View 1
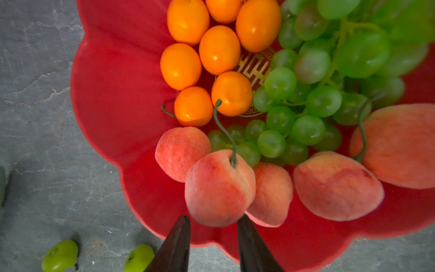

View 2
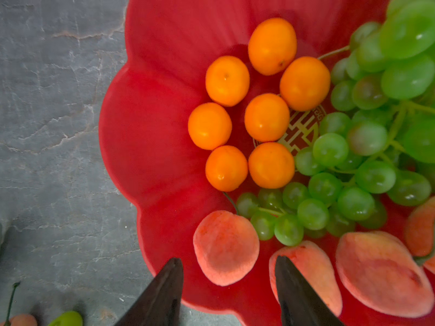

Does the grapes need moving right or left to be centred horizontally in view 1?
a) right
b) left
b

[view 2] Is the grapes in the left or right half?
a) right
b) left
a

